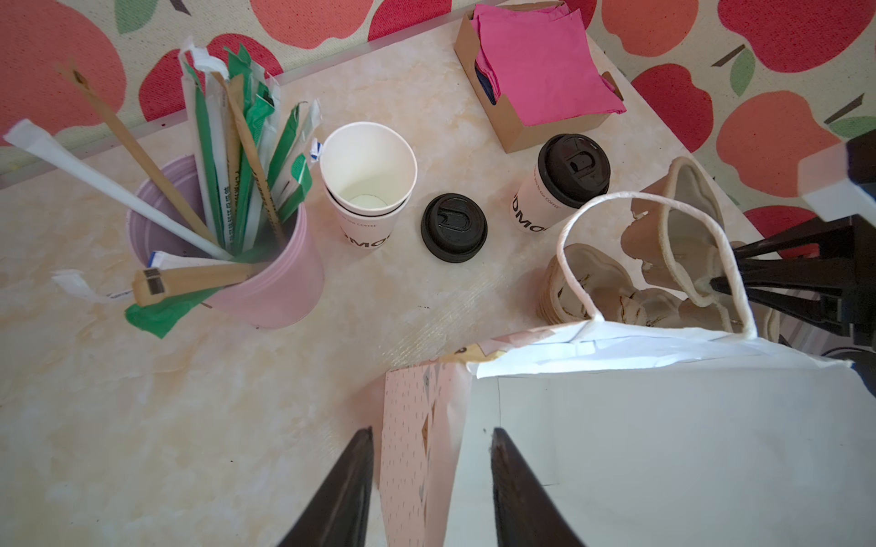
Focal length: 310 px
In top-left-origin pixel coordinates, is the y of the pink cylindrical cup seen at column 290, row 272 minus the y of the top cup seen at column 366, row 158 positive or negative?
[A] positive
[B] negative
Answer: A
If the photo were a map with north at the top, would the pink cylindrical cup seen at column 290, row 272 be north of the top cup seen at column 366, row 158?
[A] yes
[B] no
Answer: B
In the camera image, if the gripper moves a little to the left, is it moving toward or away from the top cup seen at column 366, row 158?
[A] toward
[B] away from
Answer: A
